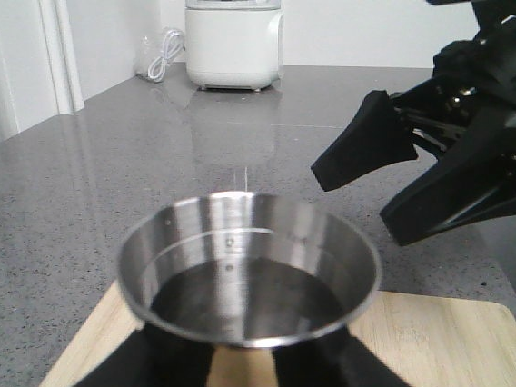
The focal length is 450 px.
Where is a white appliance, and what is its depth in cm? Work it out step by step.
Location: (234, 40)
Opposite edges: (185, 45), (282, 45)
Span in pixels = 282 - 185 = 97 px
True span ≈ 20.5 cm
Distance from the camera = focal length * true span / span in pixels = 450 * 20.5 / 97 = 95.1 cm
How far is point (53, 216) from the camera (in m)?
0.46
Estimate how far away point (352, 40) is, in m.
1.20
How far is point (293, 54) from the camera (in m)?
1.24
